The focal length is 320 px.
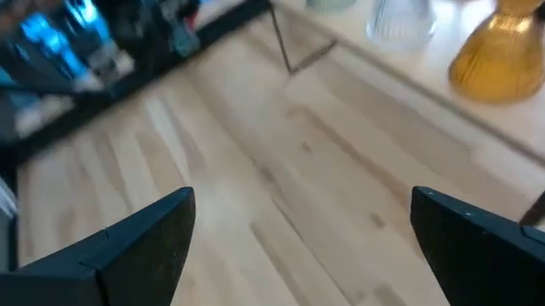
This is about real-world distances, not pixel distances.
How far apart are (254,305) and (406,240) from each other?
0.181m

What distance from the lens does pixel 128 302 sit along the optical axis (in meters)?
0.067

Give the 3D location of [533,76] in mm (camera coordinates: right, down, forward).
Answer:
(198, -58, 235)

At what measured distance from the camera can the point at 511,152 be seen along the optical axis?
0.367 meters

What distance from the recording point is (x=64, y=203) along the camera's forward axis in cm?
53.9

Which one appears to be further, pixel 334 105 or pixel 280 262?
pixel 334 105

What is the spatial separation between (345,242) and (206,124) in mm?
309

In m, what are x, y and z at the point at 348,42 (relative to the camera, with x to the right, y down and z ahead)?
(0.082, -0.120, 0.345)

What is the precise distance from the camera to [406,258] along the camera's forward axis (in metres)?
0.335

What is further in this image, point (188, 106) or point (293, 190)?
point (188, 106)

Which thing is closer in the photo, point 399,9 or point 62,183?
point 399,9

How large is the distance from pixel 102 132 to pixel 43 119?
159 mm

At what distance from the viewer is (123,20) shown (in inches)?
17.21

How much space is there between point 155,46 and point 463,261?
1.528 feet

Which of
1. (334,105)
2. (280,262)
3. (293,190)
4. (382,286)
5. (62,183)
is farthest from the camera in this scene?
(62,183)

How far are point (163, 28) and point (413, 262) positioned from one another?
1.448 feet

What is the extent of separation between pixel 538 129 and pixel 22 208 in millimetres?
723

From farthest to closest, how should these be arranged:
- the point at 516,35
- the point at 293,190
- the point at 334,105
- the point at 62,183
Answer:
the point at 62,183 → the point at 334,105 → the point at 293,190 → the point at 516,35

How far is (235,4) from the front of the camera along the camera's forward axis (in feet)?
2.412

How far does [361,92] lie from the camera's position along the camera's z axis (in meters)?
0.489

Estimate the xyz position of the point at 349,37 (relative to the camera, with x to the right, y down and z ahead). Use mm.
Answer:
(83, -125, 344)

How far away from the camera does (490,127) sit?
0.238 meters

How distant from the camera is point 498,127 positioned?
0.766ft
